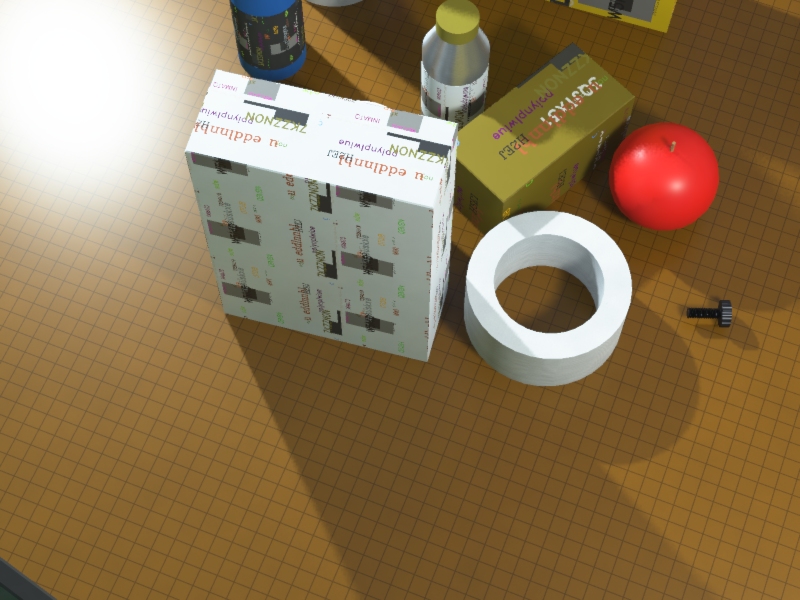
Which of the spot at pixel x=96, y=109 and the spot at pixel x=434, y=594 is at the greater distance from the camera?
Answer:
That would be the spot at pixel x=96, y=109.
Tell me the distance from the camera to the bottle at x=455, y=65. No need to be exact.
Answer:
Estimated at 42 inches.
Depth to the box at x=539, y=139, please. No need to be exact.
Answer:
I'd say 42 inches.
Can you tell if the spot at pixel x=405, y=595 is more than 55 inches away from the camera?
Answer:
No.
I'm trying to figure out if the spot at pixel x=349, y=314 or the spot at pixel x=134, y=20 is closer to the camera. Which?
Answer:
The spot at pixel x=349, y=314 is nearer.
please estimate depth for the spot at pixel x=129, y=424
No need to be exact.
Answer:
It's about 41 inches away.
